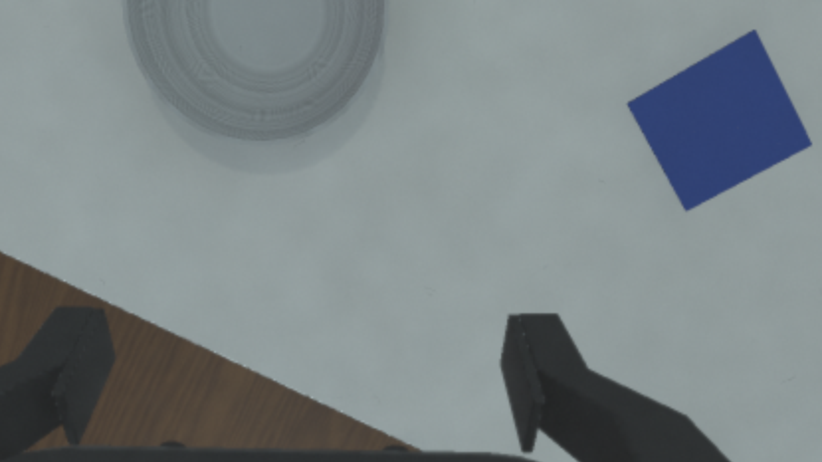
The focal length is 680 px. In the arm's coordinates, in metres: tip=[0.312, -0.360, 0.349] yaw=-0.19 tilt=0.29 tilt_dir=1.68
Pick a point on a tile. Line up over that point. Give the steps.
Tile: pixel (719, 121)
Going straight down, the gripper lands at: (377, 137)
Gap right in the picture ~ 0.202 m
Gap up in the picture ~ 0.014 m
Picture right, in the arm's axes = (cos(yaw), sin(yaw)) = (cos(-0.19), sin(-0.19)) = (0.982, -0.189)
Picture up, in the arm's axes = (-sin(yaw), cos(yaw)) = (0.189, 0.982)
Move = gap right * picture right + gap up * picture up = 0.202 * (0.982, -0.189) + 0.014 * (0.189, 0.982) = (0.201, -0.024) m
Goal = tip + move = (0.312, -0.360) + (0.201, -0.024) = (0.513, -0.384) m
Length of the move = sqrt(0.201**2 + (-0.024)**2) = 0.202 m
Lined up before moving (within 0.02 m)? 0.202 >= 0.02, so no
